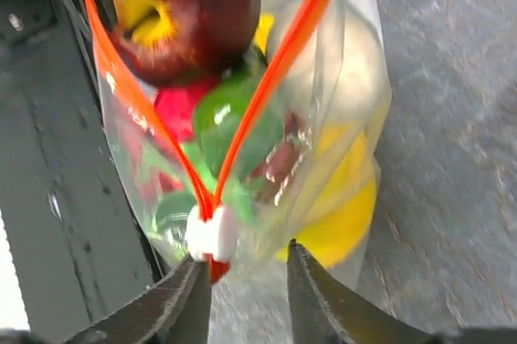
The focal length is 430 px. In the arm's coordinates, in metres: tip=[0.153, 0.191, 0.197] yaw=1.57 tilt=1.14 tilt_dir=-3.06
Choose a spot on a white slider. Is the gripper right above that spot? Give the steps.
White slider: at (211, 238)
Where the gripper would land: (249, 256)
Gap right in the image ≈ -0.005 m
Gap up in the image ≈ 0.001 m
Image right, in the arm's axes = (cos(yaw), sin(yaw)) = (cos(1.57), sin(1.57)) = (0.001, 1.000)
Image up, in the arm's axes = (-sin(yaw), cos(yaw)) = (-1.000, 0.001)
Move = gap right × image right + gap up × image up = -0.005 × (0.001, 1.000) + 0.001 × (-1.000, 0.001) = (-0.001, -0.005) m
New position = tip + move = (0.153, 0.191) + (-0.001, -0.005) = (0.152, 0.186) m
Length of the move = √((-0.001)² + (-0.005)²) = 0.005 m
Lined up (within 0.02 m)? 0.005 < 0.02, so yes
